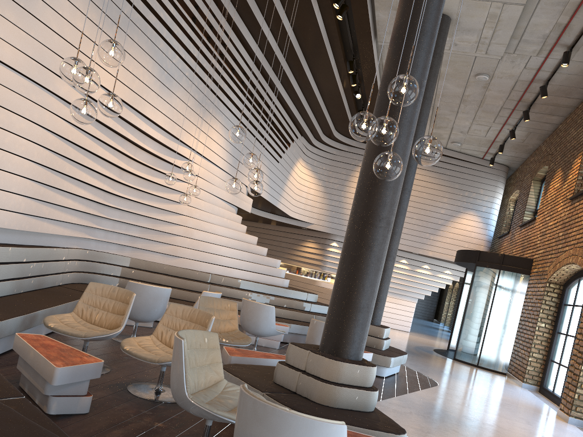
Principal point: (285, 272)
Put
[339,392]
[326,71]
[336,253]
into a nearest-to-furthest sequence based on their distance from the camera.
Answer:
[339,392], [326,71], [336,253]

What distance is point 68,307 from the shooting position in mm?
5819

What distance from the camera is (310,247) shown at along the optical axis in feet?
57.8

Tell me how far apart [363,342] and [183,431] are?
1589 millimetres

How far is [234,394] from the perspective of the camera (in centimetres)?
352

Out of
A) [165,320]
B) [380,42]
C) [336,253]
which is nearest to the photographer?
[165,320]

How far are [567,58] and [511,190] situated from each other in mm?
8421

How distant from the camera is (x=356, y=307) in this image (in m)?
4.09

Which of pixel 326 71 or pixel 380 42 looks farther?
pixel 326 71

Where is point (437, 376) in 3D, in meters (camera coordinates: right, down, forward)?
(2.73, 1.88, 9.04)

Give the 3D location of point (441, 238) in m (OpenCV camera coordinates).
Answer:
(5.08, -1.11, 16.35)

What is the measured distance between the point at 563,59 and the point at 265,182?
6644 millimetres

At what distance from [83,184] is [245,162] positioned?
8.06 ft

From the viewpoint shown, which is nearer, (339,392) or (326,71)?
(339,392)

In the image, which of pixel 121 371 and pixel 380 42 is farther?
pixel 380 42

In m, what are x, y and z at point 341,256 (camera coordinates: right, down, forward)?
(0.47, -0.13, 4.22)

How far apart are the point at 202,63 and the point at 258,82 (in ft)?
9.94

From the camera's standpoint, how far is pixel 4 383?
2735mm

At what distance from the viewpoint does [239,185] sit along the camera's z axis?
498 centimetres

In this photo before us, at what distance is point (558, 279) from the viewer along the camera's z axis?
9.98 m

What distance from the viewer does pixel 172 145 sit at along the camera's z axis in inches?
303

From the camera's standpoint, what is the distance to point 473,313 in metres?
12.2

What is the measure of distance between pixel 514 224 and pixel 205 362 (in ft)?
44.3
